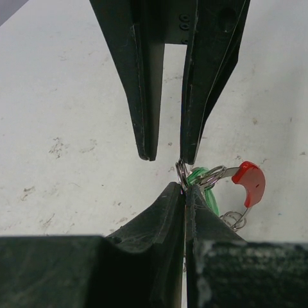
Tell me how far into the scene the point at <16, 29> sits, measured from the camera. [cm]

64.2 centimetres

Identify the one closer to the camera: the point at <107, 233> or the point at <282, 64>.

The point at <107, 233>

What's the distance to the point at <214, 65> from the camera position in cm?

12.5 centimetres

